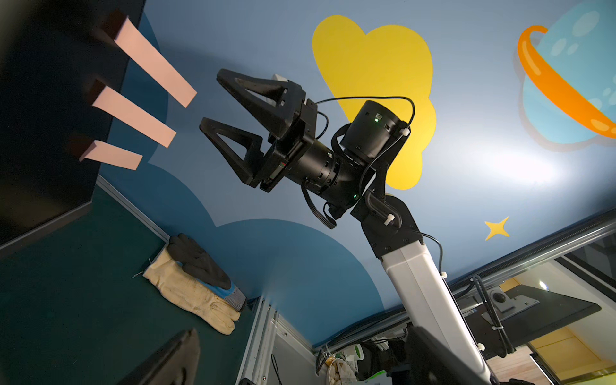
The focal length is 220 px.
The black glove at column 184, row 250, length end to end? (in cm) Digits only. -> 16.9
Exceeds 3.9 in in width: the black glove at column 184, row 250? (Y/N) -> N.
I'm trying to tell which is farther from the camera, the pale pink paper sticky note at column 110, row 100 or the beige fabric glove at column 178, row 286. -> beige fabric glove
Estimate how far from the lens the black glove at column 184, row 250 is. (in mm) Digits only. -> 515
